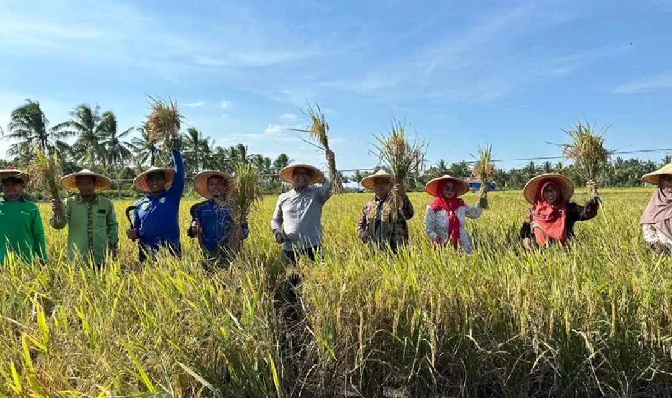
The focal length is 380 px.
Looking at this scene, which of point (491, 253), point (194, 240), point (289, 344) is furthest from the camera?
point (194, 240)

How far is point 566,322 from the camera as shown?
1.81m

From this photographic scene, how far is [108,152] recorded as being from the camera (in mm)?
35094

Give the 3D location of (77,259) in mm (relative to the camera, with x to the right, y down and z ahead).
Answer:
(-2141, 502, 3129)

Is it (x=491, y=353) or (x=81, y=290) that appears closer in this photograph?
(x=491, y=353)

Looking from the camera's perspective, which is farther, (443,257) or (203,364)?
(443,257)

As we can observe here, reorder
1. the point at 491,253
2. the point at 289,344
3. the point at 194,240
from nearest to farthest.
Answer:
the point at 289,344
the point at 491,253
the point at 194,240

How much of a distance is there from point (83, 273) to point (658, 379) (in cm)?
344

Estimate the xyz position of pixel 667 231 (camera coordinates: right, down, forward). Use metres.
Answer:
(2.70, 0.27, 3.07)

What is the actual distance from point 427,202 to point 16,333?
1178 centimetres

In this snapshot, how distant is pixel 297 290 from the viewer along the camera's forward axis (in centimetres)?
261

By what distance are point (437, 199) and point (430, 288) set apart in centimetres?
174

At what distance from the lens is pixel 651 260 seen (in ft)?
8.40

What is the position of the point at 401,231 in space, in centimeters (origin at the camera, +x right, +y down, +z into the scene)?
(58, 29, 340)

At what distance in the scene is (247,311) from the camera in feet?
6.81

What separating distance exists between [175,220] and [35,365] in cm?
180

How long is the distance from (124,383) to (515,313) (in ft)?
6.20

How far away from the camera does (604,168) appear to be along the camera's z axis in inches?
130

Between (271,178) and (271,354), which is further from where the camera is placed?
(271,178)

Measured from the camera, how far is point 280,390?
67.8 inches

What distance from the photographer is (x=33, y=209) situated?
11.2 feet

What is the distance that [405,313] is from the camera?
2.02 meters

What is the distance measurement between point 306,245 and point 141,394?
1914mm
